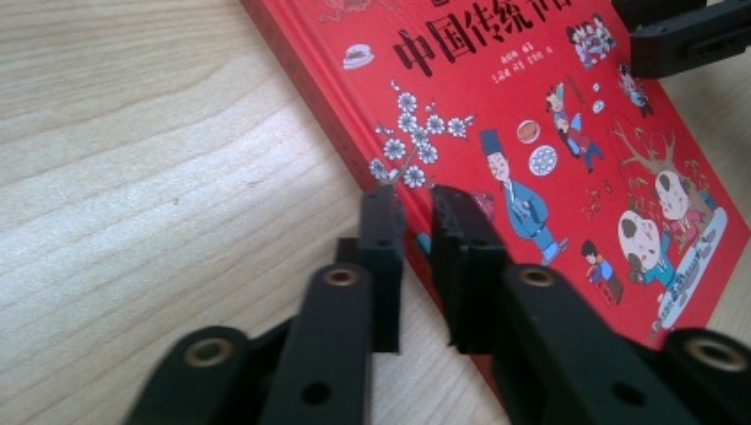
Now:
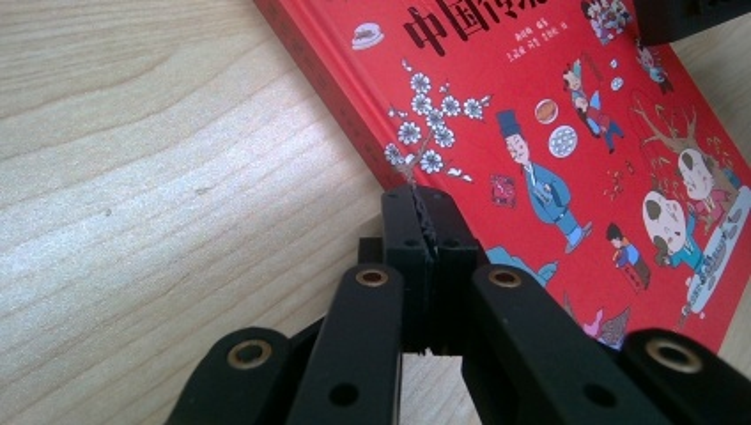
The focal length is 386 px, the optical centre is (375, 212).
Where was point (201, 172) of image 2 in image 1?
[251, 168]
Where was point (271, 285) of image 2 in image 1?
[313, 268]
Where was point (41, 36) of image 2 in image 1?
[118, 48]
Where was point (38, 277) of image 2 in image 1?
[121, 256]
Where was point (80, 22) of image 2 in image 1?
[149, 35]
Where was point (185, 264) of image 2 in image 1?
[240, 248]
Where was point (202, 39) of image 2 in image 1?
[250, 50]
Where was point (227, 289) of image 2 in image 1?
[276, 270]
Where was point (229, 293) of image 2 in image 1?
[277, 274]
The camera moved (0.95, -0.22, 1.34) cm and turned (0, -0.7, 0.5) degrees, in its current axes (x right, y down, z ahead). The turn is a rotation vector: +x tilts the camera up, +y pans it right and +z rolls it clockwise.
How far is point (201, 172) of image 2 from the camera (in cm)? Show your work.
Match in image 1: (251, 168)
Lens distortion: small
Without the rotation = (251, 168) rotated by (0, 0.7, -0.5) degrees = (256, 169)
Shift in x = 256 - 201 = 55 px
Pixels from centre = 256 - 375 = -119 px
Depth = (focal length * move right - pixels from centre * move ahead) / shift = (386 * 0.95 - (-119) * 1.34) / 55 = (366.7 - (-159.46)) / 55 = 526.16 / 55 = 9.6 cm
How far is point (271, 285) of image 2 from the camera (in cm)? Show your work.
Match in image 1: (313, 268)
Lens distortion: small
Without the rotation = (313, 268) rotated by (0, 0.7, -0.5) degrees = (318, 268)
Shift in x = 318 - 271 = 47 px
Pixels from centre = 318 - 375 = -57 px
Depth = (focal length * move right - pixels from centre * move ahead) / shift = (386 * 0.95 - (-57) * 1.34) / 47 = (366.7 - (-76.38)) / 47 = 443.08 / 47 = 9.4 cm
